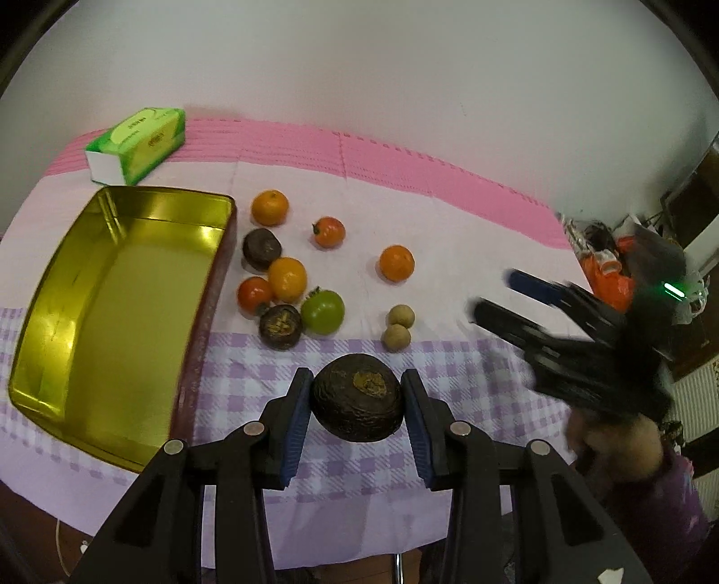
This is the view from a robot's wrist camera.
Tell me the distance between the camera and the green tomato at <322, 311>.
About 8.7 inches
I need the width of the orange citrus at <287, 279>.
About 1.3 inches
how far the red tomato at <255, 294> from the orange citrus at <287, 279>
About 1.2 inches
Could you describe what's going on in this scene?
A gripper in the foreground is lined up with a dark, round fruit on a table covered with a pink, white and purple checked cloth. More fruits and tomatoes are scattered beyond it, with a shiny gold tray and a green tissue box to the left. On the right, a hand holds another dark gripper.
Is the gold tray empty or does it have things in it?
It's empty.
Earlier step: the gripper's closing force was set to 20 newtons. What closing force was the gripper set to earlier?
20 newtons
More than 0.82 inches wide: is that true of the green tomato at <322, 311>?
Yes
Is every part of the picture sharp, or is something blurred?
The dark gripper on the right is blurred, while most of the table looks fairly clear.
